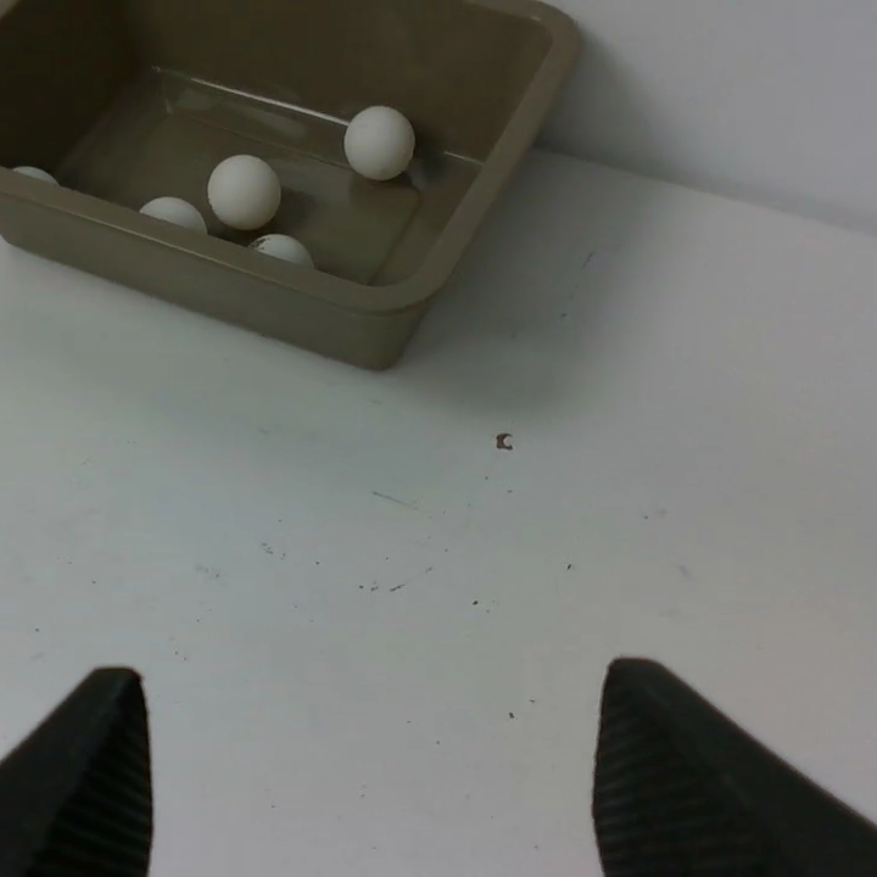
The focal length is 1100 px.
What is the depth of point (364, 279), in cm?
59.7
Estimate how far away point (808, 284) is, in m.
0.584
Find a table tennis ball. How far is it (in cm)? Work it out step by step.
Position in the image: (245, 186)
Edge pixels: (244, 155), (244, 229)
Span in the image = 229 - 155 = 74 px
True span: about 4.0 cm
Distance = focal length * true span / span in the image = 1100 * 4.0 / 74 = 59.5 cm
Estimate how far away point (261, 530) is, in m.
0.517
